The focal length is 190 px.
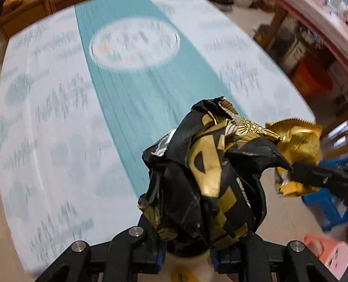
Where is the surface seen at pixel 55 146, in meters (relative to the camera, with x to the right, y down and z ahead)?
(-0.193, 0.007, 0.265)

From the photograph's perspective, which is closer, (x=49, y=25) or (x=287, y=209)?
(x=49, y=25)

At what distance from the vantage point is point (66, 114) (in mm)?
289

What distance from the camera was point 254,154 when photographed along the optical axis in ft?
0.22

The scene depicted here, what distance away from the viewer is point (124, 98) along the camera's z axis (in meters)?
0.31

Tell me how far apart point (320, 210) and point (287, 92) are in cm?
107.3

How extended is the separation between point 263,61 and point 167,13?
28.7 cm

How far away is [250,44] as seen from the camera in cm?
41.6

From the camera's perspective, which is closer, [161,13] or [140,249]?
[140,249]

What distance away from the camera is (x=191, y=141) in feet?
0.23

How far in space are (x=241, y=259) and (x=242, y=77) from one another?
368 mm

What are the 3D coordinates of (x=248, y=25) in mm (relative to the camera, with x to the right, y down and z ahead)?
(773, -1241, 1618)

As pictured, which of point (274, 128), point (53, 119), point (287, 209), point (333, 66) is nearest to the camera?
point (274, 128)

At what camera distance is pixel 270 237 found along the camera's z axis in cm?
84.0

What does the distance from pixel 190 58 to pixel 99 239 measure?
1.193 feet

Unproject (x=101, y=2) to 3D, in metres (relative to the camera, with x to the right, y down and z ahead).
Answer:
(-0.236, -0.441, 0.447)

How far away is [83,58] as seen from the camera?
13.48 inches

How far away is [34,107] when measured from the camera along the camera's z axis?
288 millimetres

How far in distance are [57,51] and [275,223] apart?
1.20 metres

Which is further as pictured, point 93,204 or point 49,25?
point 49,25

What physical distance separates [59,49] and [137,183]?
1.202 feet

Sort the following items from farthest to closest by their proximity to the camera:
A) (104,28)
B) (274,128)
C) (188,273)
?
1. (188,273)
2. (104,28)
3. (274,128)

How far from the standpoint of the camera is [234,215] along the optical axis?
5.8 cm
